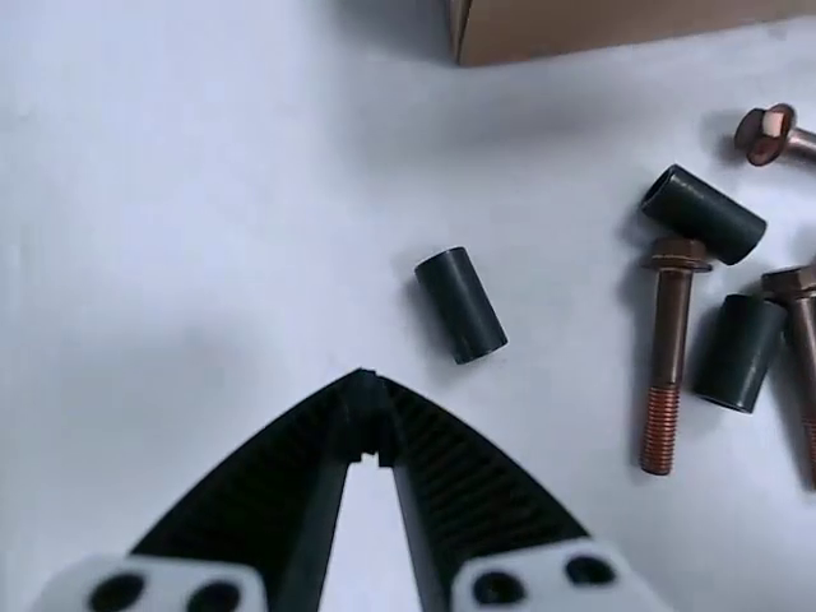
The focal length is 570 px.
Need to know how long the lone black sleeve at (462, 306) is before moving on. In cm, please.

3.5 cm

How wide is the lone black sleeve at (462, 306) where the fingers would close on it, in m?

0.017 m

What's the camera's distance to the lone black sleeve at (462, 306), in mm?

180 mm

